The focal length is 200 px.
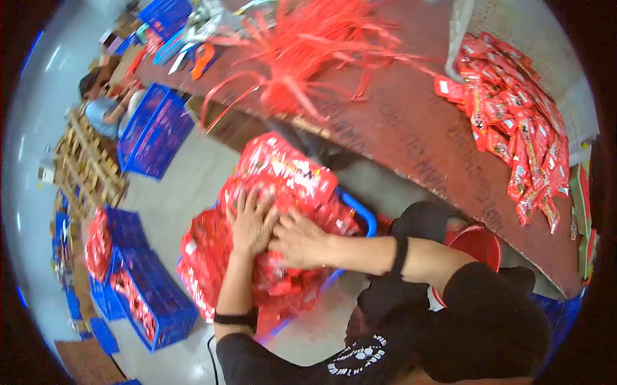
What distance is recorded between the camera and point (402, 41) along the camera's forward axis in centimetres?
44.4

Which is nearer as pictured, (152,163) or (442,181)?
(442,181)

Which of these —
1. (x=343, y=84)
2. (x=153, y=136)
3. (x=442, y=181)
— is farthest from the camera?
(x=153, y=136)

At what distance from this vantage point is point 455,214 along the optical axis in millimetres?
336

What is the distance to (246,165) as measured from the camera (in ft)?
1.67

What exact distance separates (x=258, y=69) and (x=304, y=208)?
0.46m

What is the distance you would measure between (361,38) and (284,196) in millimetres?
523

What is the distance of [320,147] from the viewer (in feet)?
2.51

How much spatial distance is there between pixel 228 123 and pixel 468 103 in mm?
857

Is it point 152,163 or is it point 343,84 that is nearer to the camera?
point 343,84

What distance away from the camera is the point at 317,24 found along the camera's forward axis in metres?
0.46

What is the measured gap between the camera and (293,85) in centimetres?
41.2

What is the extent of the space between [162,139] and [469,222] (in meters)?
1.55

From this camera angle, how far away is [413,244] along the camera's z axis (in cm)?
24.8

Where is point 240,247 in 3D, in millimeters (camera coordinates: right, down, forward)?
(-120, 120, 349)

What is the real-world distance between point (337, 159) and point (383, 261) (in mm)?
587

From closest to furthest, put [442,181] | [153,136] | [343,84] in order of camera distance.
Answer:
[442,181] < [343,84] < [153,136]

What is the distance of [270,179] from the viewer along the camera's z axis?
0.46 m

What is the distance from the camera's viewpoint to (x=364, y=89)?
0.43 m

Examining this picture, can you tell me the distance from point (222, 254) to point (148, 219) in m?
1.23

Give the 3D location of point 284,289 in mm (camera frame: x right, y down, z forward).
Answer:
(-41, 221, 371)

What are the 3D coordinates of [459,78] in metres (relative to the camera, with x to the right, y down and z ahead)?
(0.410, -0.279, 0.340)
